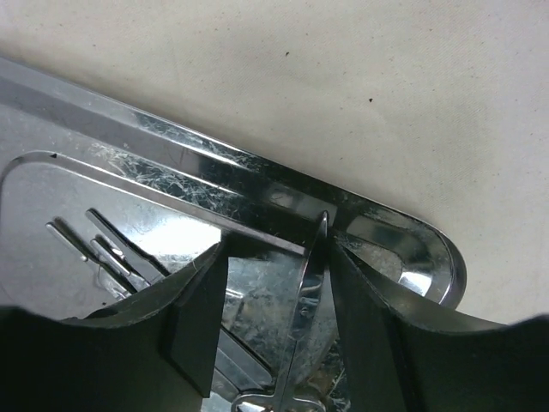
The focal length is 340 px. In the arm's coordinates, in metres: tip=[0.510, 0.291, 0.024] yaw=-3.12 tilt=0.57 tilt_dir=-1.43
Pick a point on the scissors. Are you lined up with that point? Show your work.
Scissors: pixel (283, 399)
Spot straight below the gripper: (278, 248)
Error right in the image: about 0.002 m
Error up in the image: about -0.093 m
Image right, in the arm's axes = (cos(yaw), sin(yaw)) = (cos(-3.12), sin(-3.12)) = (-1.000, -0.022)
Image up, in the arm's axes = (-sin(yaw), cos(yaw)) = (0.022, -1.000)
Move = error right * image right + error up * image up = 0.002 * (-1.000, -0.022) + (-0.093) * (0.022, -1.000) = (-0.004, 0.093) m
New position = tip + move = (0.510, 0.291) + (-0.004, 0.093) = (0.506, 0.384) m
Length of the move = sqrt((-0.004)^2 + 0.093^2) = 0.093 m
Lined up (within 0.02 m)? 0.093 >= 0.02, so no
